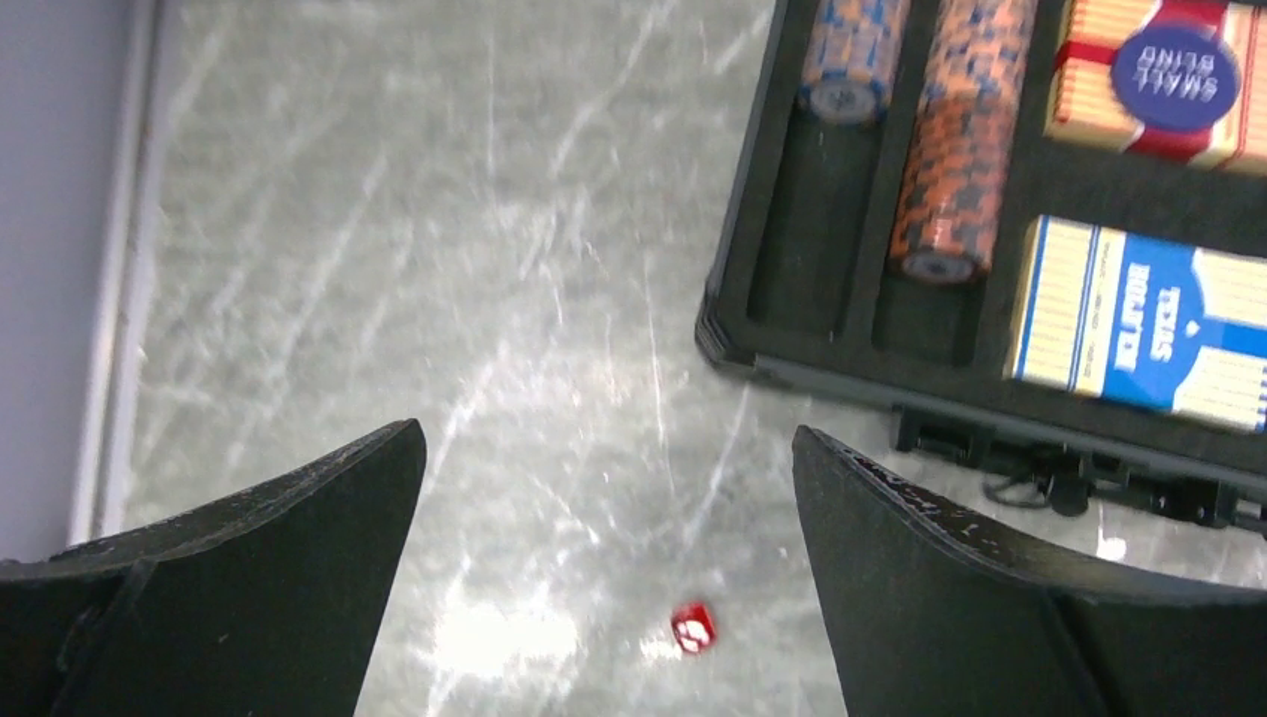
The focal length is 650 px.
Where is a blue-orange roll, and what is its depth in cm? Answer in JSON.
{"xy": [855, 41], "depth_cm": 26.4}
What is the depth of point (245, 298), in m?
0.352
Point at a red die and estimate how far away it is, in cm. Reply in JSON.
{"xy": [692, 620], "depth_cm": 31.1}
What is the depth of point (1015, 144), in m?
0.267
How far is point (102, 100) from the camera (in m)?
0.388
